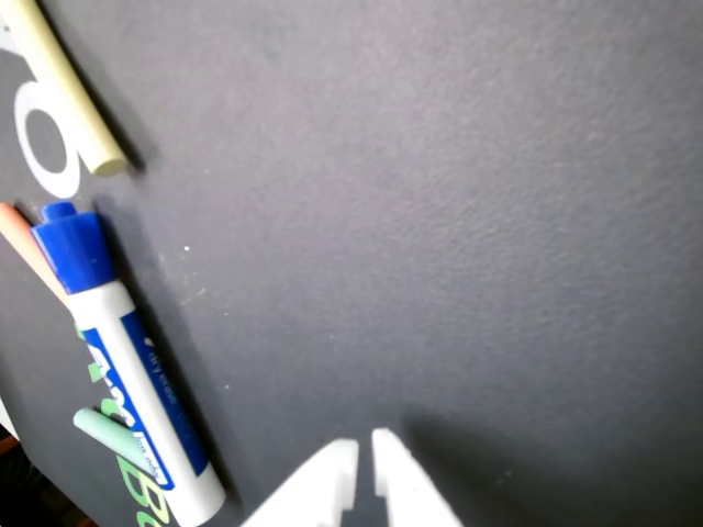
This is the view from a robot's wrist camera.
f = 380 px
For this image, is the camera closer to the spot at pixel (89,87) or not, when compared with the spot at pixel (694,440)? no
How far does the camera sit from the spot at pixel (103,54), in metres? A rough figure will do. The camera is 0.10 m from the spot at pixel (103,54).
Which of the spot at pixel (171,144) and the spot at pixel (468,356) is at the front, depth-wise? Pretty sure it's the spot at pixel (468,356).
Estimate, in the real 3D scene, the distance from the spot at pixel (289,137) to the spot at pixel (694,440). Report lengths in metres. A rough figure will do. Estimated: 0.09 m.
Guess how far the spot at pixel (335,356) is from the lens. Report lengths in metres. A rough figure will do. It's roughly 0.10 m from the lens.
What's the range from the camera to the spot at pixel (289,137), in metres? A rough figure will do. Around 0.08 m.
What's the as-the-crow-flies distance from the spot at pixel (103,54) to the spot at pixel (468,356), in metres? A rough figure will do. Best guess: 0.12 m.
